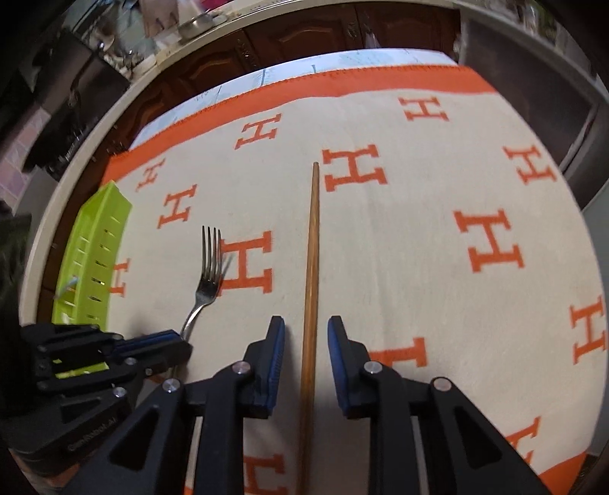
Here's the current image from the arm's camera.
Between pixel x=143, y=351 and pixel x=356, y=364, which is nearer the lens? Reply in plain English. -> Of pixel x=356, y=364 and pixel x=143, y=351, the one in front from the camera's view is pixel x=356, y=364.
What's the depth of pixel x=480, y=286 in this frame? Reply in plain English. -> Pixel x=480, y=286 sits 11.2 centimetres from the camera.
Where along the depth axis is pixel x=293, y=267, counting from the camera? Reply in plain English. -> The z-distance from the camera to pixel x=293, y=267 is 14.8 centimetres.
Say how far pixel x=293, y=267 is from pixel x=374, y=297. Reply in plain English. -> The actual distance between pixel x=293, y=267 and pixel x=374, y=297 is close to 5.4 centimetres.
